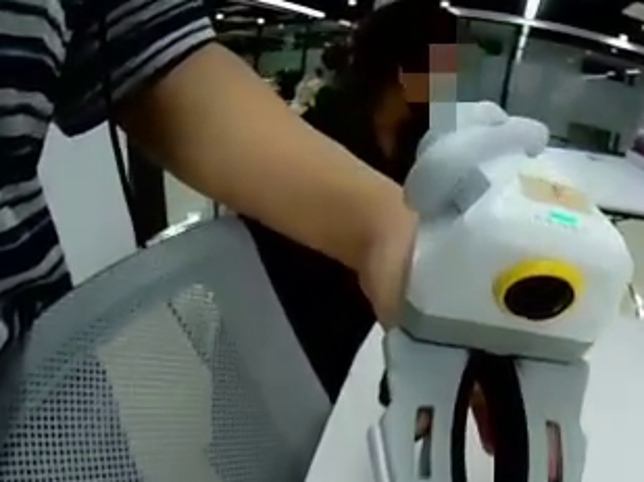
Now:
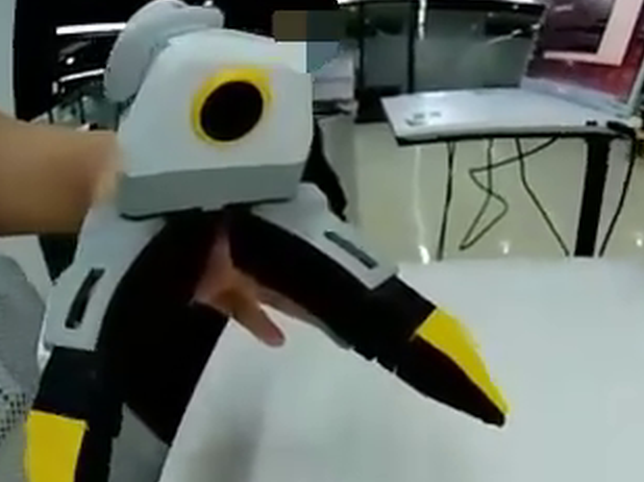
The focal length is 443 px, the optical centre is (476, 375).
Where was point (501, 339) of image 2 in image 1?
[594, 378]
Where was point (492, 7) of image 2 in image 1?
[592, 46]
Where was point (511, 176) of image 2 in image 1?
hidden
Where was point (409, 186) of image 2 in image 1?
hidden
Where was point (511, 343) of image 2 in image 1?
[602, 383]
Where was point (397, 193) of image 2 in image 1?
hidden
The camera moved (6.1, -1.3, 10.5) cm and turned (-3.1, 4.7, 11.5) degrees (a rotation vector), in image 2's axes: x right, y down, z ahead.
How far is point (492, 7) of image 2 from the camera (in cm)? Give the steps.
In image 1: (592, 46)
Lens distortion: too large to triangulate
Depth by eye ≈ 405.9 cm
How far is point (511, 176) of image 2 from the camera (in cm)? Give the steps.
In image 1: hidden, so can't triangulate
Depth by eye ≈ 337.2 cm
